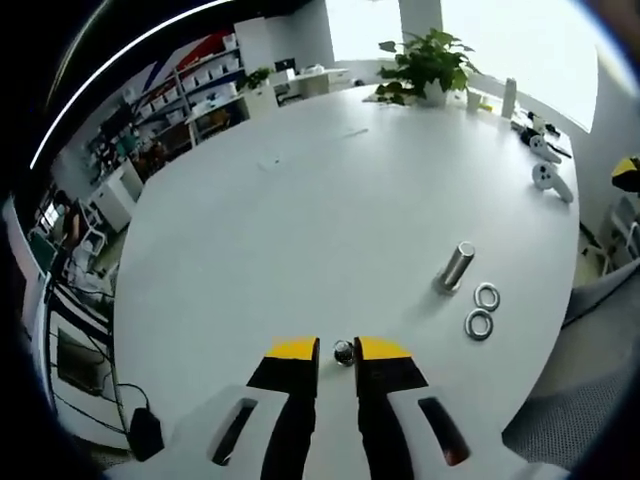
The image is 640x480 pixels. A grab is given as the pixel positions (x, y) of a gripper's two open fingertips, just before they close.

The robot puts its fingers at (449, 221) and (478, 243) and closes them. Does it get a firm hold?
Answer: No

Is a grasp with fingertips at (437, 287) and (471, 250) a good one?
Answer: Yes

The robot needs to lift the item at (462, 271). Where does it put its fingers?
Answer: [[448, 253], [463, 284]]

